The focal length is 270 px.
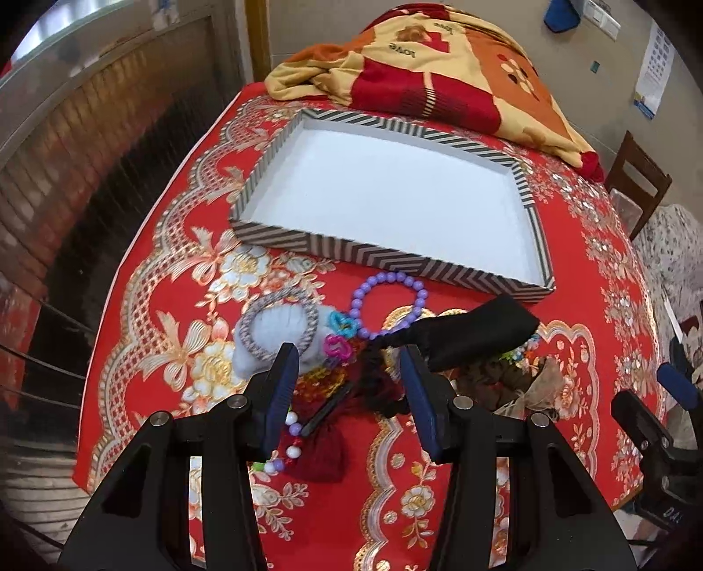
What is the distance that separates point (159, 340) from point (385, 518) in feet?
0.828

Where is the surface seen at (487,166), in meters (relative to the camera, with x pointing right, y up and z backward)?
(0.212, 0.184, -0.342)

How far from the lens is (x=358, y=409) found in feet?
0.638

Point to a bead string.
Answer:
(287, 444)

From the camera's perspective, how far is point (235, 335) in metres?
0.186

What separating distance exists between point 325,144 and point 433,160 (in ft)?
0.495

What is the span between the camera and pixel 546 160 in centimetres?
40.0

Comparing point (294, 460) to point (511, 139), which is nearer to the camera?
point (294, 460)

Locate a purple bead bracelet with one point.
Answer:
[389, 303]

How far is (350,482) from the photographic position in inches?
6.72

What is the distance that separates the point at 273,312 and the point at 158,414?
13.3 centimetres

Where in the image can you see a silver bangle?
(280,323)

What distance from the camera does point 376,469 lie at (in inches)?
6.94

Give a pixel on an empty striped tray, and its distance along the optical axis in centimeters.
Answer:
(386, 259), 23.3 centimeters

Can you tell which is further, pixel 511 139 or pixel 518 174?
pixel 511 139

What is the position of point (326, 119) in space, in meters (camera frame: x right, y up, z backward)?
(-0.031, 0.243, -0.336)

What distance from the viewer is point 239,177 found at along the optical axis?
0.304 meters

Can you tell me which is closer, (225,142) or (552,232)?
(552,232)

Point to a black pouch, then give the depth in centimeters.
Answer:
[479,332], 18.4 centimeters

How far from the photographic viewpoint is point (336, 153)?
0.326 metres

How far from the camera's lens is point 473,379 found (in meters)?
0.196

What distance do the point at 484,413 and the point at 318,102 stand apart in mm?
506
